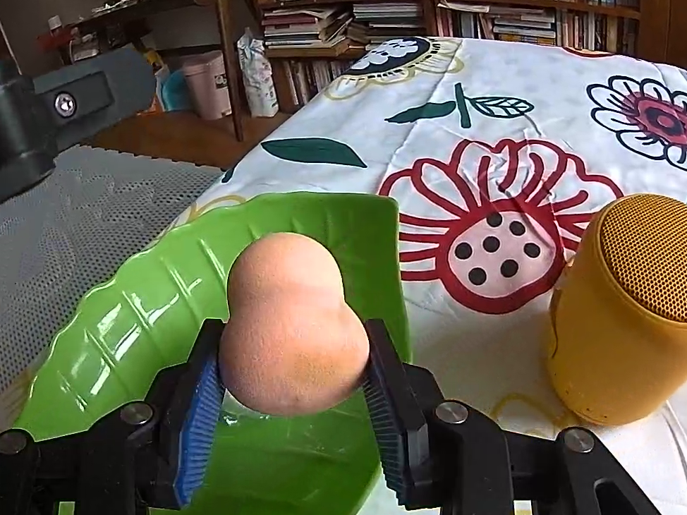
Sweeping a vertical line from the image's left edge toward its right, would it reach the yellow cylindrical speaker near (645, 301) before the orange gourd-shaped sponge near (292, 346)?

no

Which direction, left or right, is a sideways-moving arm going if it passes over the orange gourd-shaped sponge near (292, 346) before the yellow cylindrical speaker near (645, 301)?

right

